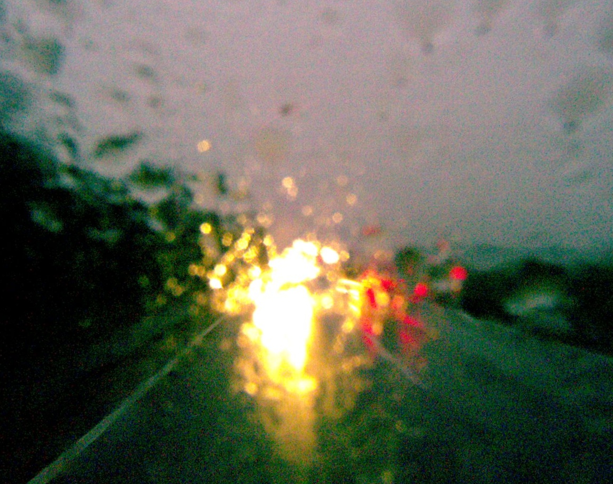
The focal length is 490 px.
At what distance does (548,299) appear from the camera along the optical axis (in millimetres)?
31039

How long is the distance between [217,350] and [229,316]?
560cm

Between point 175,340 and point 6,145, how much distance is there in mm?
5941

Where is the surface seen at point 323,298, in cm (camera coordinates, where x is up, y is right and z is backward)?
(-243, 65, -2074)

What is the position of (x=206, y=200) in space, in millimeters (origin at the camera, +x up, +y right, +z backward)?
(2839, -7118, -33888)

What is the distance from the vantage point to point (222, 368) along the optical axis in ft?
24.6

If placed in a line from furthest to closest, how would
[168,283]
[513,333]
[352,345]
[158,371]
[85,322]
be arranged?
[168,283], [85,322], [513,333], [352,345], [158,371]

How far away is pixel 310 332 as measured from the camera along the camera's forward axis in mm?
11154

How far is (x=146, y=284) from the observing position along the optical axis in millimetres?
26774

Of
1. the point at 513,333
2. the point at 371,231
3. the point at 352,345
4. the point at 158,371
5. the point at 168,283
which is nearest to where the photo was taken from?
the point at 371,231

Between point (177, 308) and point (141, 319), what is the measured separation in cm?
366

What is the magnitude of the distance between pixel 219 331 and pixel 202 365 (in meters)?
3.87

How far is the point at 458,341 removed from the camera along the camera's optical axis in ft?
33.7

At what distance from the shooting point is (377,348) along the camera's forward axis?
9160mm

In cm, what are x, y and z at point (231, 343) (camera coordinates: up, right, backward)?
(-209, -157, -981)

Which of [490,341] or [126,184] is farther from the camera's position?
[126,184]

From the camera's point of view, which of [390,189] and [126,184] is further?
[126,184]

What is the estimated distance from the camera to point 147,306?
1940 cm

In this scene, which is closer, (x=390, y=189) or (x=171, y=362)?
(x=390, y=189)

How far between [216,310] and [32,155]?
26.8ft

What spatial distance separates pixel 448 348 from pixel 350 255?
7.10 m

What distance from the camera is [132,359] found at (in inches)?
357

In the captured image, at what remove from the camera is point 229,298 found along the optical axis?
23338 millimetres
